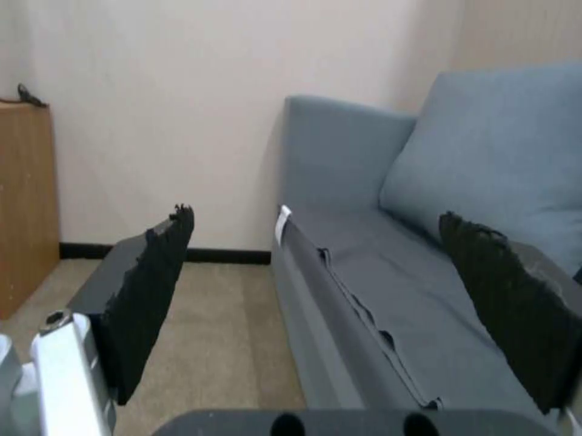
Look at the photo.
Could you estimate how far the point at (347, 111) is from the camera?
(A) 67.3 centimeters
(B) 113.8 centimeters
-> B
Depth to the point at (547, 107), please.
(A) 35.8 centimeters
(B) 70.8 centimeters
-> B
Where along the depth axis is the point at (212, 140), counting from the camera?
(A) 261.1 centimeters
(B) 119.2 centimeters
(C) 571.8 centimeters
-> B
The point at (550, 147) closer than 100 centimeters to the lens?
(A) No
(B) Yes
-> B
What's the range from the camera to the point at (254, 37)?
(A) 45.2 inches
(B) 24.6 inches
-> A
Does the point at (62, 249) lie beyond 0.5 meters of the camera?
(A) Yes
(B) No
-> A
